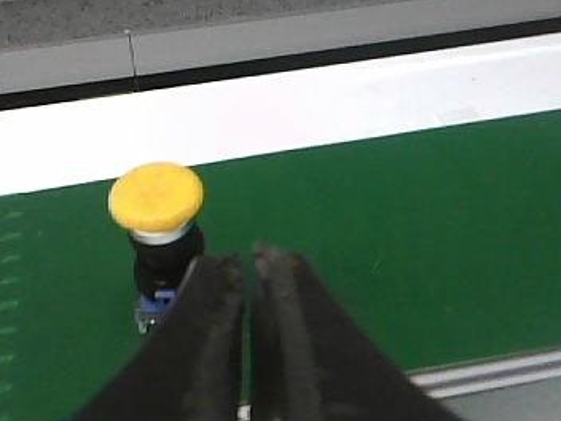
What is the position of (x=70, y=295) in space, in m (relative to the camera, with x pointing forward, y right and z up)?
(0.371, -0.099, -0.040)

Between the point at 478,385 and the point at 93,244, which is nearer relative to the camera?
the point at 478,385

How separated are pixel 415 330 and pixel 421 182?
0.307 ft

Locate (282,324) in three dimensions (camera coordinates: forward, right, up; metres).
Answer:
(0.095, 0.000, -0.013)

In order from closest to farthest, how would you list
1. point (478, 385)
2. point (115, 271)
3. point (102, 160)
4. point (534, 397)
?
point (478, 385) → point (115, 271) → point (534, 397) → point (102, 160)

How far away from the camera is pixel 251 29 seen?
576mm

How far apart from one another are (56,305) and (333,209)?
14.4 cm

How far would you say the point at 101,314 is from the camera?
1.190ft

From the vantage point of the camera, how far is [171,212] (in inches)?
11.97

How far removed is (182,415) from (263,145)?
472mm

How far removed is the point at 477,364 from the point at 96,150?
0.309m

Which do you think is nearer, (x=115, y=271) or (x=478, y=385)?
(x=478, y=385)

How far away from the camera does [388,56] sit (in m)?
0.630

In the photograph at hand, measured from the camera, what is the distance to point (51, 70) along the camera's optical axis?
1.872 feet

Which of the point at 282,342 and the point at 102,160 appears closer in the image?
the point at 282,342

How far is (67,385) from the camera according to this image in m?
0.339

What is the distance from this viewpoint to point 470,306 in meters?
0.363

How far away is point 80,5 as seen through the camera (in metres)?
0.523

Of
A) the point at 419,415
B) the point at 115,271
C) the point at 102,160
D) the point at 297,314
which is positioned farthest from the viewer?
the point at 102,160

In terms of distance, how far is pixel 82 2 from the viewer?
0.521 m

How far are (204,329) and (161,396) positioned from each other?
1.6cm

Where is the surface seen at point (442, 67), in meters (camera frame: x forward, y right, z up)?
(0.600, 0.124, 0.110)
